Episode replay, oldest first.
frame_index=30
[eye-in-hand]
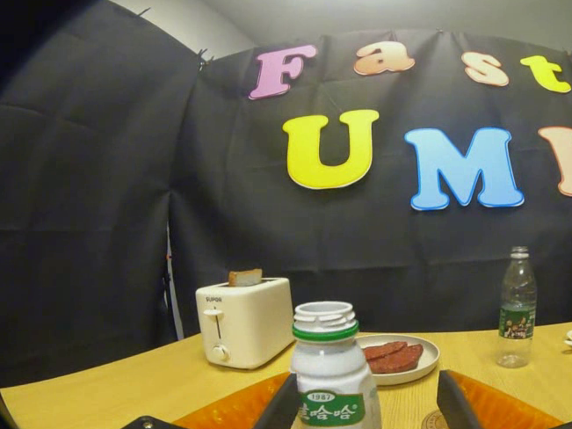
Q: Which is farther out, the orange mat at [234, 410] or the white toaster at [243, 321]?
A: white toaster
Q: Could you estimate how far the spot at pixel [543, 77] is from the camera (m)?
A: 0.671
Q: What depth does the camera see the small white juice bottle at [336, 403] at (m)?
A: 0.117
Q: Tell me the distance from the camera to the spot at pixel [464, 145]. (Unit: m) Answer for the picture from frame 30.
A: 0.744
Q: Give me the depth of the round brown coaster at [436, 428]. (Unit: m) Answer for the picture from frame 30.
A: 0.172
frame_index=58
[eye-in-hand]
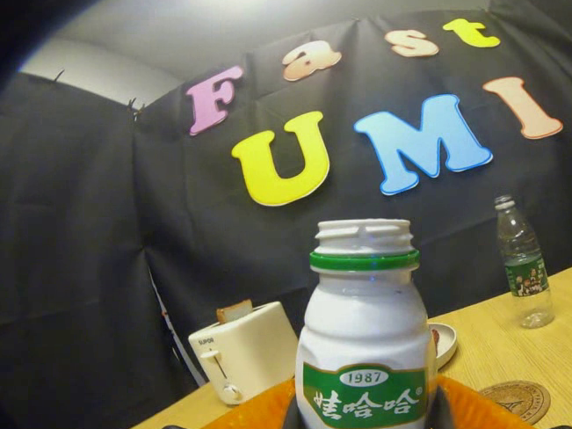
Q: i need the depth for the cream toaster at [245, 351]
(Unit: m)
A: 0.376
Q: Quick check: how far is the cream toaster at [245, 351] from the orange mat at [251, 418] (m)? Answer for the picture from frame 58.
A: 0.325
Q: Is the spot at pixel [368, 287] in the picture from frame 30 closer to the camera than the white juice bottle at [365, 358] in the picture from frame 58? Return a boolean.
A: False
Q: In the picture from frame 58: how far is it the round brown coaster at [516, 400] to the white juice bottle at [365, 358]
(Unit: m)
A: 0.194
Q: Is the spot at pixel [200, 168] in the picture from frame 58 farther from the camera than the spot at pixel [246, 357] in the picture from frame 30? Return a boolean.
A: True
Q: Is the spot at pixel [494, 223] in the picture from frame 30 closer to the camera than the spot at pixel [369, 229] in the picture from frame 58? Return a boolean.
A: False
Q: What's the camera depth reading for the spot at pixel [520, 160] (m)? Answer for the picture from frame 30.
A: 0.662
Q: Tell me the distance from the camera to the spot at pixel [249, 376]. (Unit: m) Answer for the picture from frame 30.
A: 0.390
